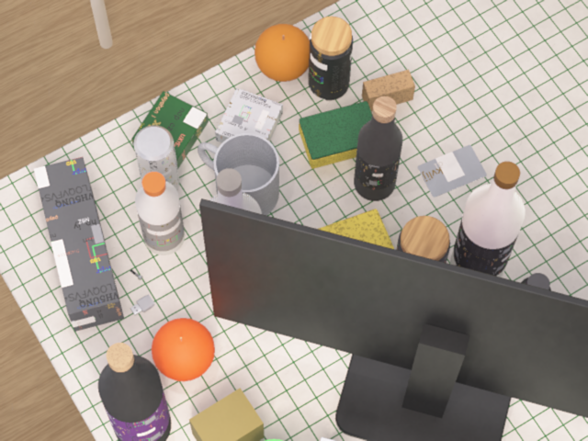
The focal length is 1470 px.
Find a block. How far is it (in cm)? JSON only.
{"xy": [228, 421], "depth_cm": 187.4}
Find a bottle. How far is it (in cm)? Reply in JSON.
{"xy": [491, 223], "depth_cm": 183.7}
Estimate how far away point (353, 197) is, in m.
2.08
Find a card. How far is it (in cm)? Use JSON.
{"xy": [451, 171], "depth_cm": 209.3}
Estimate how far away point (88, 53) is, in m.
3.22
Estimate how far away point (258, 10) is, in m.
3.27
